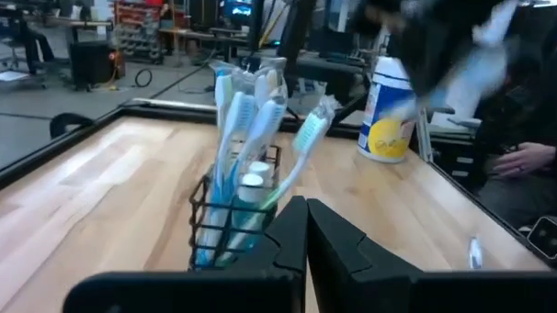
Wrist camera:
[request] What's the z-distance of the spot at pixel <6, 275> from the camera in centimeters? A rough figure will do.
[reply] 31 cm
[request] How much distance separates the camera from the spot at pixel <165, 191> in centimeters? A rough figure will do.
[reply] 48 cm
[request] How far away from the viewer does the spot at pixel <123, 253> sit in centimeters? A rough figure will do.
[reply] 35 cm
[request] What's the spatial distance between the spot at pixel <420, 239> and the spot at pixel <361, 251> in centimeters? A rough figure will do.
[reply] 44 cm
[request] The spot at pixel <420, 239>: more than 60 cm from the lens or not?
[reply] no
